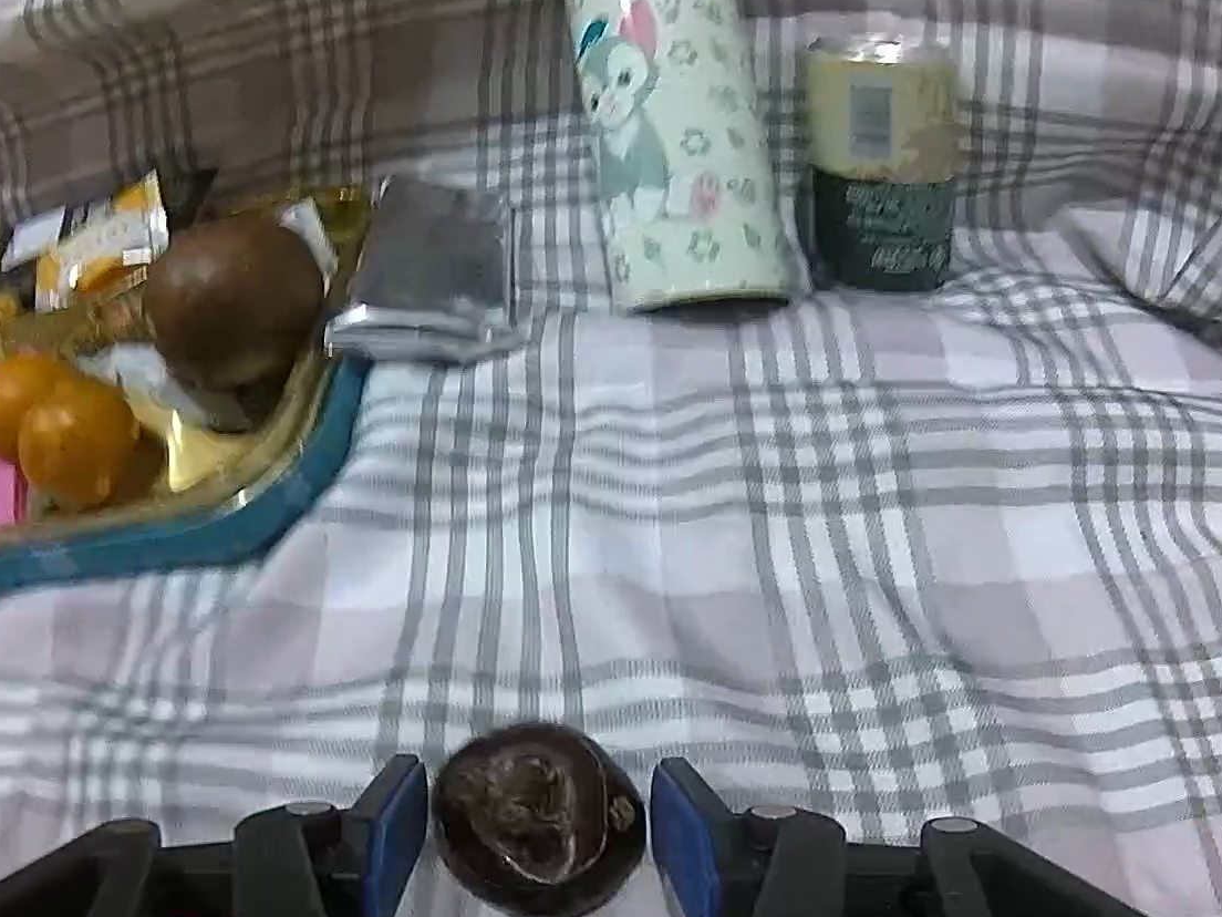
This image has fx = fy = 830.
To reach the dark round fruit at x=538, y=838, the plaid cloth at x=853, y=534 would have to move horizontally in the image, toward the left.
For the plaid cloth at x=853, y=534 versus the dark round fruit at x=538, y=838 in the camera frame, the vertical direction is up.
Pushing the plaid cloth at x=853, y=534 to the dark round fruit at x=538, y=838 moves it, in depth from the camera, closer
